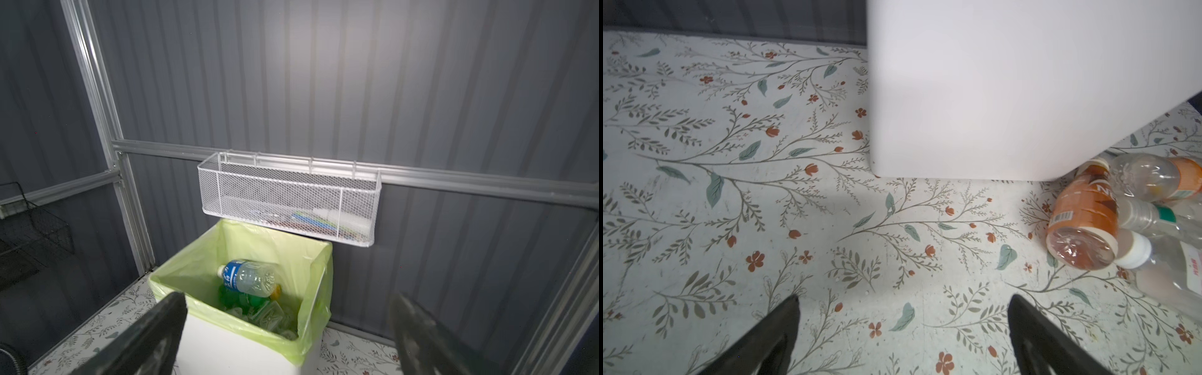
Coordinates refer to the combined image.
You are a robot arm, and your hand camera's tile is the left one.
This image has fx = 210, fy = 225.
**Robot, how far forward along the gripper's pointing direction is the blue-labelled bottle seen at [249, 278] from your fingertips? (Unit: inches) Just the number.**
10.4

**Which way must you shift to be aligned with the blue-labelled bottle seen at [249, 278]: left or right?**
left

